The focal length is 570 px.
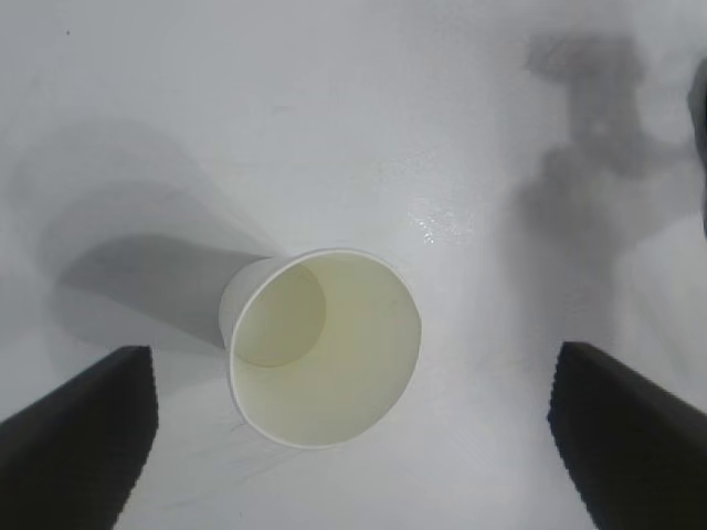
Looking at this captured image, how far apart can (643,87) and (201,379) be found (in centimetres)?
30.2

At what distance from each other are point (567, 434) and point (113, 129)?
0.648 ft

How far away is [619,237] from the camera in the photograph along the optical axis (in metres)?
0.347

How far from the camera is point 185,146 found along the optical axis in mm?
239

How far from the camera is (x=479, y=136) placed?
0.988 ft

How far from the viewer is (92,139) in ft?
0.736

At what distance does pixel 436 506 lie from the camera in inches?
12.00

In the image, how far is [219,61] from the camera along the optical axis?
243 millimetres

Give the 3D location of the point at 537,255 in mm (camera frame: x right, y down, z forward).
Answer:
(100, 3, 323)

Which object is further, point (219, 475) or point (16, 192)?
point (219, 475)

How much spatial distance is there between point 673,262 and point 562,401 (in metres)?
0.295

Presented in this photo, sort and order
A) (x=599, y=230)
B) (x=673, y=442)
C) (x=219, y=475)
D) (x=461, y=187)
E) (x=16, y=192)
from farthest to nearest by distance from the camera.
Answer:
(x=599, y=230) > (x=461, y=187) > (x=219, y=475) > (x=16, y=192) > (x=673, y=442)

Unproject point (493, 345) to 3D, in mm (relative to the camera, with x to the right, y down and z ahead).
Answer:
(73, 52, 314)

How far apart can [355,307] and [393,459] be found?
0.093 meters

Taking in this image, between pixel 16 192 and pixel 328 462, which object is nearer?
pixel 16 192

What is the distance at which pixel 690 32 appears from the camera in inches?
14.13

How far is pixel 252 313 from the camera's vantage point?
0.840 feet

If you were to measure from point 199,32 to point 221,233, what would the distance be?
8.4cm

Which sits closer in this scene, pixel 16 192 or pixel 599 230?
pixel 16 192

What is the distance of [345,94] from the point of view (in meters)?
0.268

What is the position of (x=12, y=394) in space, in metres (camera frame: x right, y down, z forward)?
(-0.132, 0.055, 0.218)

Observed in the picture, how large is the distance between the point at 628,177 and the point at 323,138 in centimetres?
19.7

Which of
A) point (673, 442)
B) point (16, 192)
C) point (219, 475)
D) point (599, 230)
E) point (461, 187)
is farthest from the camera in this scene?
point (599, 230)
